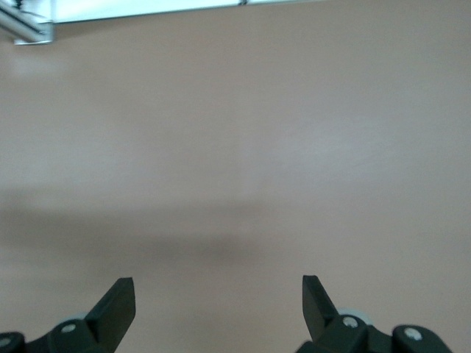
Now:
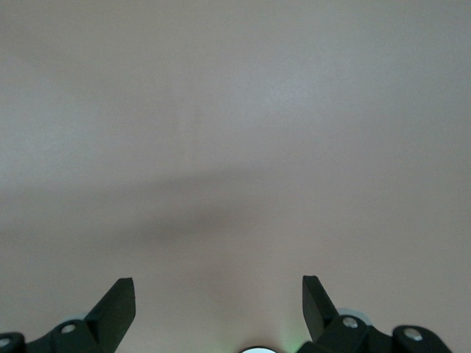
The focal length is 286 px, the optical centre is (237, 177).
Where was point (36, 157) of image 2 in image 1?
[82, 202]
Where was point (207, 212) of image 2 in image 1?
[257, 298]
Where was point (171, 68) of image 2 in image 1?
[242, 130]
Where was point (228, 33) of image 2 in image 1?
[312, 100]
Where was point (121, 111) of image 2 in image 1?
[180, 167]
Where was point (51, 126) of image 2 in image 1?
[104, 173]
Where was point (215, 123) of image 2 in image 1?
[282, 197]
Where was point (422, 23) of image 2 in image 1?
out of view
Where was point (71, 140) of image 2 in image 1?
[122, 190]
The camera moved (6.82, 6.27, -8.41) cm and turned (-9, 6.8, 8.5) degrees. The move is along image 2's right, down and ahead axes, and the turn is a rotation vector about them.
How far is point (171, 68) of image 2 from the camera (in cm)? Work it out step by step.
Same point in image 1: (242, 130)
Lens distortion: small
Corrected for the turn = (242, 130) rotated by (9, -6.8, -8.5) degrees = (197, 84)
Disparity in x = 197 - 171 = 26 px
Pixels from centre = 197 - 237 = -40 px
Depth = (focal length * move right - pixels from centre * move ahead) / disparity = (286 * 6.82 - (-40) * (-8.41)) / 26 = (1950.52 - 336.4) / 26 = 1614.12 / 26 = 62.1 cm
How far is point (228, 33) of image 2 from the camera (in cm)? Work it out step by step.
Same point in image 1: (312, 100)
Lens distortion: small
Corrected for the turn = (312, 100) rotated by (9, -6.8, -8.5) degrees = (264, 43)
Disparity in x = 264 - 228 = 36 px
Pixels from centre = 264 - 237 = 27 px
Depth = (focal length * move right - pixels from centre * move ahead) / disparity = (286 * 6.82 - 27 * (-8.41)) / 36 = (1950.52 - (-227.07)) / 36 = 2177.59 / 36 = 60.5 cm
